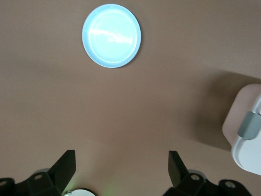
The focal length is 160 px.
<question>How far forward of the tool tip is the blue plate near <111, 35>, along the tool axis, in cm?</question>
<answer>Still 35.7 centimetres.</answer>
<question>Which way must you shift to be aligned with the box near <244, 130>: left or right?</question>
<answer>For the box near <244, 130>, it's right.</answer>
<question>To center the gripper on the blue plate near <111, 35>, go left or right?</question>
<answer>For the blue plate near <111, 35>, it's left.</answer>
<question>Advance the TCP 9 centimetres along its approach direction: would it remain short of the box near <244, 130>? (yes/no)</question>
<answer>yes</answer>
